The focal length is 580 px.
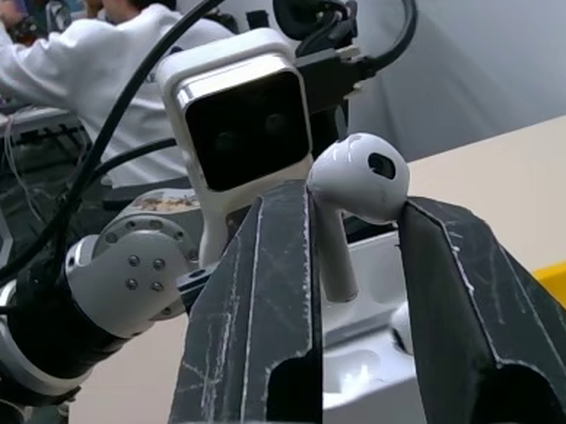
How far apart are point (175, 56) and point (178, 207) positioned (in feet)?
0.302

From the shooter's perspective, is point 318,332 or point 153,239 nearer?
point 318,332

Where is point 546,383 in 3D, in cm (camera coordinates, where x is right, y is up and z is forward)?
(2.8, -1.8, 6.0)

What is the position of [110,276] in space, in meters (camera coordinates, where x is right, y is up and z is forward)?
(-0.079, -0.029, 0.273)

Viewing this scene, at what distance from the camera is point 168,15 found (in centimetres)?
113.2

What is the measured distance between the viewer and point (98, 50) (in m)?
1.101

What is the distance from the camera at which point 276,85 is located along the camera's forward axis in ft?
0.613

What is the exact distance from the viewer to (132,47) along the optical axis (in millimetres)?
1110

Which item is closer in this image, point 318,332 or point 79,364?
point 318,332

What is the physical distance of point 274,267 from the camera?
70 millimetres

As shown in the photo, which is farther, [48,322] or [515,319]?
[48,322]

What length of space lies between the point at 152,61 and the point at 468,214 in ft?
0.612

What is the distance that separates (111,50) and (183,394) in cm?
114.1

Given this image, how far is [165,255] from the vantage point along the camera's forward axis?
0.877ft

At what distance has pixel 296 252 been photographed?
0.237 feet

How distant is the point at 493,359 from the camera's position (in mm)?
61
